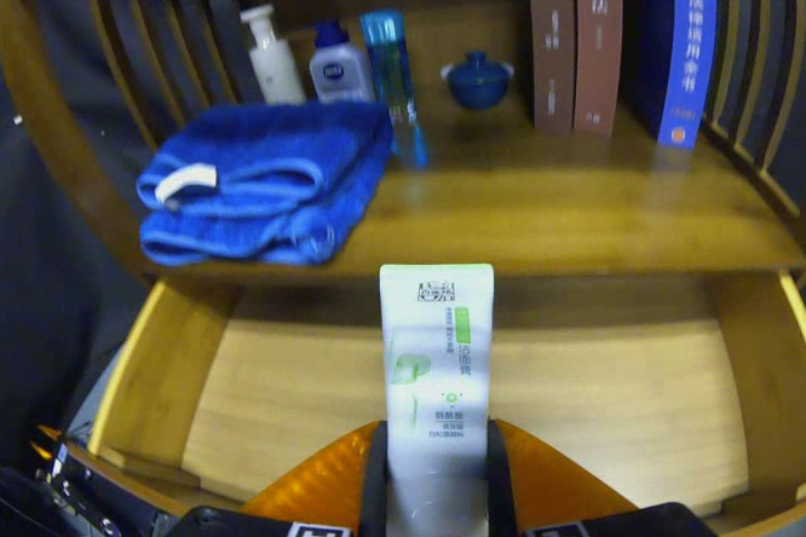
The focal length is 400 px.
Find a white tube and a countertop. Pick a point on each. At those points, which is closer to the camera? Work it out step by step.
White tube: pixel (436, 387), depth: about 13.0 cm
Countertop: pixel (553, 230), depth: about 24.9 cm
Depths: 13.0 < 24.9
Closer: white tube
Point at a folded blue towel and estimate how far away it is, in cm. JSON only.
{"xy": [263, 182], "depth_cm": 24.1}
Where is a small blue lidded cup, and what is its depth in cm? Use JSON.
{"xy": [478, 79], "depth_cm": 34.2}
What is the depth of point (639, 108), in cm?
34.7
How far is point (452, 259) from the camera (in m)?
0.241
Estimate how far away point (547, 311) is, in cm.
34.6
